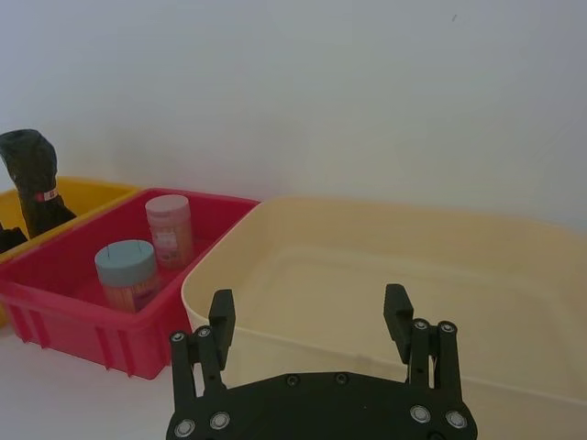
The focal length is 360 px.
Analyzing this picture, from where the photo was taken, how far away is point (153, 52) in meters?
0.442

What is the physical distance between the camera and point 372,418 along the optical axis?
0.333ft

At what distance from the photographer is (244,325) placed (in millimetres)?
363

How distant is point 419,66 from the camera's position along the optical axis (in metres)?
0.373

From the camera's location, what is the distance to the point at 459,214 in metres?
0.418

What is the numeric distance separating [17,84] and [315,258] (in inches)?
19.49

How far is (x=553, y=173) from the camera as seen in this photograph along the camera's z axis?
0.382 metres

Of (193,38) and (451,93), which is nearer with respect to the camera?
(451,93)

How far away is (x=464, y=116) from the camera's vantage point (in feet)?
1.256

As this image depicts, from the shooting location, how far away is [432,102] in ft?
1.263

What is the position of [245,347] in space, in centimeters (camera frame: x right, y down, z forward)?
(-3.3, 8.5, 24.0)

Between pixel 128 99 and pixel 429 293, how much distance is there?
0.453 metres

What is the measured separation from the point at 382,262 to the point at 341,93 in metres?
0.211

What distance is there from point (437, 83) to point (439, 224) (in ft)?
0.518

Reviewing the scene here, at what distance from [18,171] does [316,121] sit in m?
0.343

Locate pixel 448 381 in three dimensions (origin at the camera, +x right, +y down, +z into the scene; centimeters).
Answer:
(5.4, 5.7, 12.6)

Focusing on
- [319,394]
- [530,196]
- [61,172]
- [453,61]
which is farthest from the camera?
[61,172]

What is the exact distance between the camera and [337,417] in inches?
4.02

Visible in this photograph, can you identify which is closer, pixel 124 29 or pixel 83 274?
pixel 83 274

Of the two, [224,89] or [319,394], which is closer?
[319,394]

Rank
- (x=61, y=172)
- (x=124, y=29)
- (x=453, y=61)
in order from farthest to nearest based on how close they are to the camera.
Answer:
(x=61, y=172), (x=124, y=29), (x=453, y=61)

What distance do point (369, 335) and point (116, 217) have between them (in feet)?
1.080

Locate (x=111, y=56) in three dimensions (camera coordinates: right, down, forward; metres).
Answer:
(-0.236, -0.211, 0.459)
